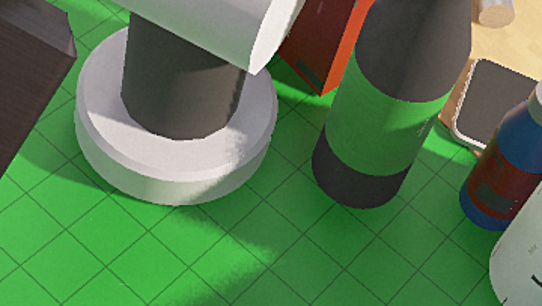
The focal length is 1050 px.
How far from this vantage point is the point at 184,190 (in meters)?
0.616

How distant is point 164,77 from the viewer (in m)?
0.570

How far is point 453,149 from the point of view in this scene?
0.693 m

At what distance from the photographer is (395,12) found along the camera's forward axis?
53.1cm

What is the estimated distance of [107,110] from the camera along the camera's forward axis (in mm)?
619
